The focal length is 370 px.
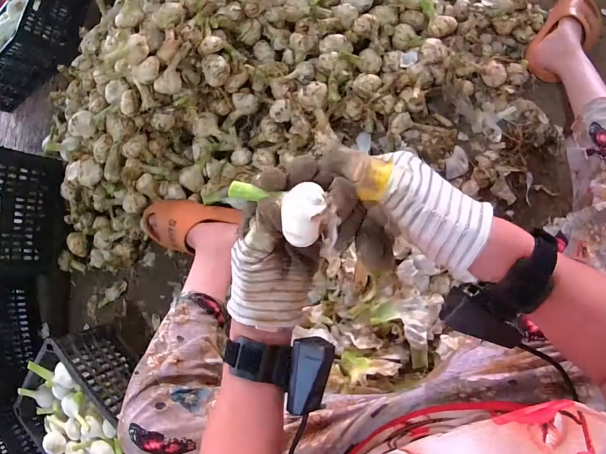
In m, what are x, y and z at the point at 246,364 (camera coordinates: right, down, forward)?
(-0.051, 0.119, 0.306)

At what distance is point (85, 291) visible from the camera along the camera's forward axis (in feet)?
2.76

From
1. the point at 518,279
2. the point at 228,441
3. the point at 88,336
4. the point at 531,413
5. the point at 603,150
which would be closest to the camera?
the point at 531,413

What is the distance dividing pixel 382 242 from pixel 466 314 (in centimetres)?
8.6

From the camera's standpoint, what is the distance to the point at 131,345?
764 millimetres

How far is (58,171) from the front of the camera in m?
0.80

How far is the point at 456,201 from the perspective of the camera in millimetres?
228

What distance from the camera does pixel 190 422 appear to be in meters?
0.40

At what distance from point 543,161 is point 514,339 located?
46.6cm

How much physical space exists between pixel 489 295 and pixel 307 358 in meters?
0.16

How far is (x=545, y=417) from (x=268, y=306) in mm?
228

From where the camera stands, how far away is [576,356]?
0.743ft

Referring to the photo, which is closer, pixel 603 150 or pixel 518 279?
pixel 518 279

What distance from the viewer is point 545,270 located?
0.705 feet

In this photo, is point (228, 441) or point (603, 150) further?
point (603, 150)

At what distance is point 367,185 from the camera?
0.23 metres

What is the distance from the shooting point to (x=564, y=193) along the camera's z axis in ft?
1.82

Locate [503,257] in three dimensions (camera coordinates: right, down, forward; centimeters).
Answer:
(13.4, 1.9, 22.2)

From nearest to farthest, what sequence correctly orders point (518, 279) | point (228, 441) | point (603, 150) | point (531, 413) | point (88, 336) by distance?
point (531, 413) → point (518, 279) → point (228, 441) → point (603, 150) → point (88, 336)

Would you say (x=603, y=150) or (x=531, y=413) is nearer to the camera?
(x=531, y=413)

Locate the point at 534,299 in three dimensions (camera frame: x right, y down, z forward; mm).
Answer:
(167, 49, 225)

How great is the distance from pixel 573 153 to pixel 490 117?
0.688 feet

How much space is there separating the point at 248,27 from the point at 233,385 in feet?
2.14
